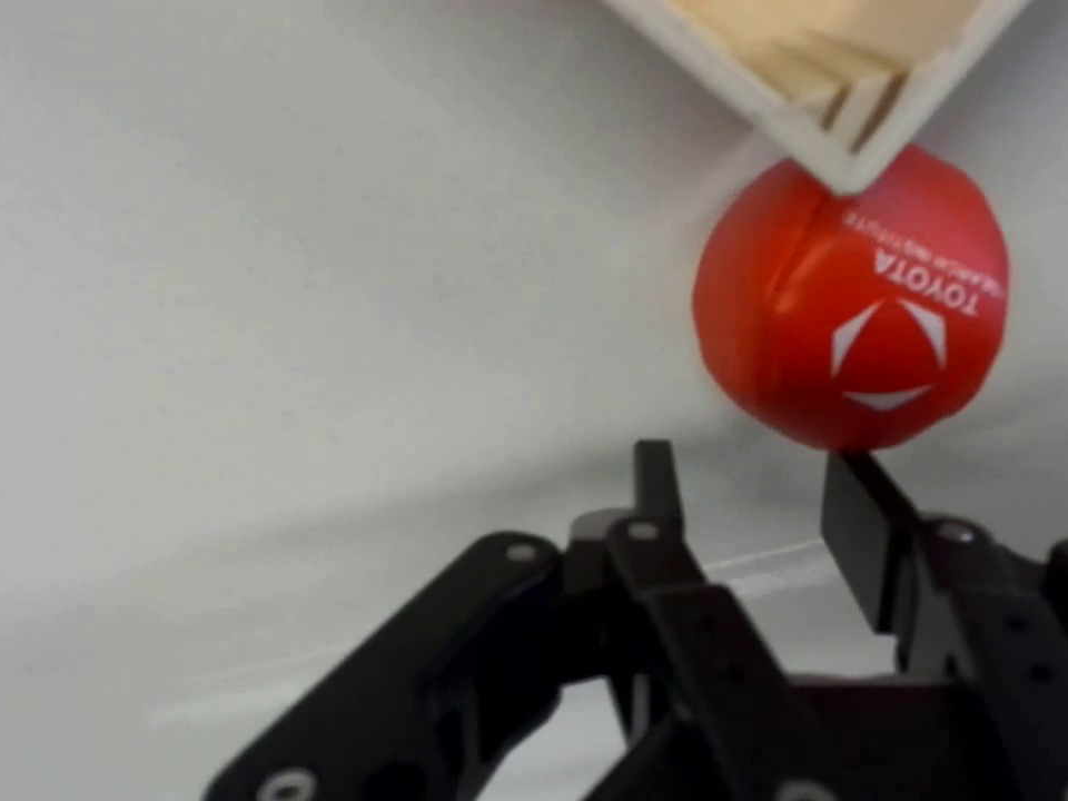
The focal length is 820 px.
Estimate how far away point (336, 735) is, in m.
0.09
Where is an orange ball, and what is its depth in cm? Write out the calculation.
Position in the image: (852, 285)
Edges: (694, 321), (1007, 283)
Span in pixels = sqrt((1007 - 694)^2 + (321 - 283)^2) = 315 px
True span: about 5.6 cm
Depth = focal length * true span / span in pixels = 820 * 5.6 / 315 = 14.6 cm
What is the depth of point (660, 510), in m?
0.14
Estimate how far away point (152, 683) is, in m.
0.24
